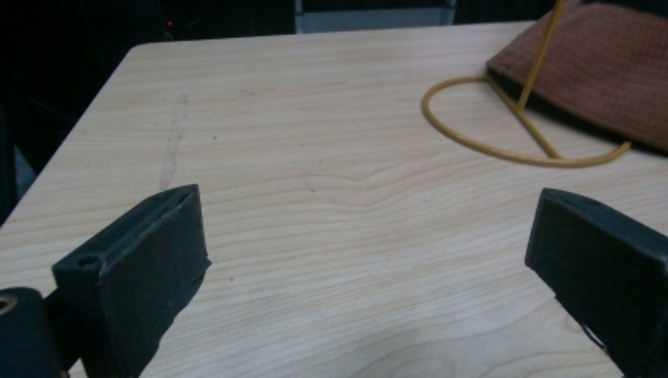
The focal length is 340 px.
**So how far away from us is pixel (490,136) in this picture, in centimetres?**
The camera is 25.8 cm from pixel (490,136).

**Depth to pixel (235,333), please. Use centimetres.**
I'd say 13.3 cm.

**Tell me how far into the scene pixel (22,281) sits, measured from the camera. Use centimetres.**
Depth: 15.1 cm.

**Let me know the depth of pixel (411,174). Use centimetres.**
It's 21.9 cm away.

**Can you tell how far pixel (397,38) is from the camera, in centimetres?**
Somewhere near 48.0 cm.

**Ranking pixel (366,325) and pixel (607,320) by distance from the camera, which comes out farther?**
The more distant is pixel (366,325).

